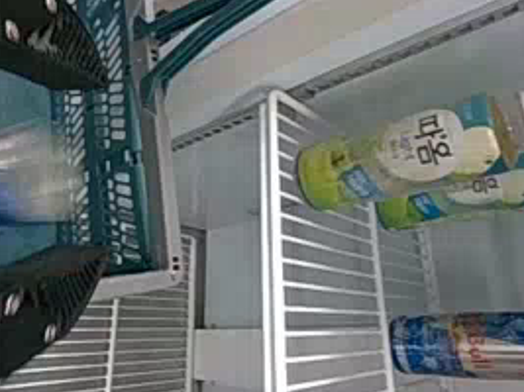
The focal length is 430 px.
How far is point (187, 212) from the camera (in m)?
0.738
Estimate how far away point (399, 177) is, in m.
0.297
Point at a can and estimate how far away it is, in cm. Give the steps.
Location: (477, 345)
Edge pixels: (479, 314), (479, 377)
Span in pixels = 377 - 314 = 63 px
True span: about 5.0 cm
Depth = focal length * true span / span in pixels = 430 * 5.0 / 63 = 34.1 cm
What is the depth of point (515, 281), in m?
0.489
